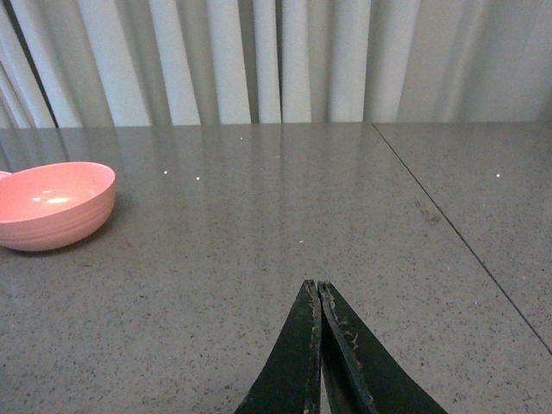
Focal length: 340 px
> Find: distance between gripper tips and the pink bowl at (43, 222). [m] No need to be exact.
0.29 metres
